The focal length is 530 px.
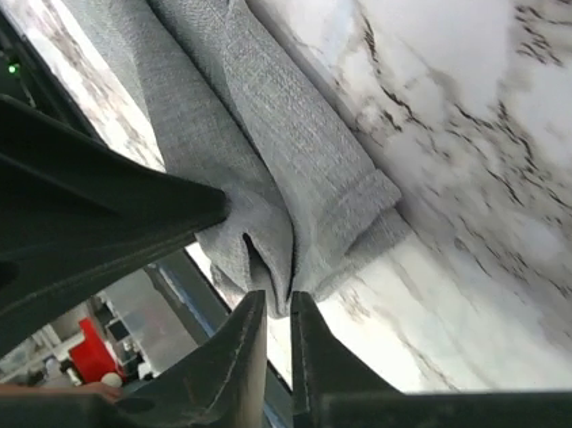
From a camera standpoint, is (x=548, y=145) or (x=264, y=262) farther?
(x=264, y=262)

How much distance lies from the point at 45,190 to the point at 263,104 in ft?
0.22

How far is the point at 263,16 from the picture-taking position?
0.16 meters

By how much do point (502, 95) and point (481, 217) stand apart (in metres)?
0.03

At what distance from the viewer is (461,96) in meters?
0.12

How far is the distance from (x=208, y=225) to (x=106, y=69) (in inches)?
6.70

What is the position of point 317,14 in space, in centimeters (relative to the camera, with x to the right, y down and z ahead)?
(0.8, -5.3, 14.2)

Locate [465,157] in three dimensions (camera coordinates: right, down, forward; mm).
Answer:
(42, -13, 124)

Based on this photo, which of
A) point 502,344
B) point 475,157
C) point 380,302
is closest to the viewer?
point 475,157

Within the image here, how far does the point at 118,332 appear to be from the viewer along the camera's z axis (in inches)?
32.93

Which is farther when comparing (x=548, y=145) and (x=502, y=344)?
(x=502, y=344)

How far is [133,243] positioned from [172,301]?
12.12 inches

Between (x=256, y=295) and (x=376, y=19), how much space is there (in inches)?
3.01

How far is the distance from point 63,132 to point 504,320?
0.463ft

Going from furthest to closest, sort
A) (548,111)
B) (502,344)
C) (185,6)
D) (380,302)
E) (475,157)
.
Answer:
(380,302) > (185,6) > (502,344) > (475,157) > (548,111)

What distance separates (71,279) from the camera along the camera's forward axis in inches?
5.72

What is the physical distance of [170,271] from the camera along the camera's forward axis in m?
0.42

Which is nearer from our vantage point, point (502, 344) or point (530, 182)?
point (530, 182)

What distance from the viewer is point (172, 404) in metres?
0.07

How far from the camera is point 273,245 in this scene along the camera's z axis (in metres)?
0.17

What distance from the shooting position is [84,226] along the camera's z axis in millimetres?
154

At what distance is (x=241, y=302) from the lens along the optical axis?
135 millimetres

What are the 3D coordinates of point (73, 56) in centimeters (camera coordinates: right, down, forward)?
(-13.5, -10.1, 34.5)
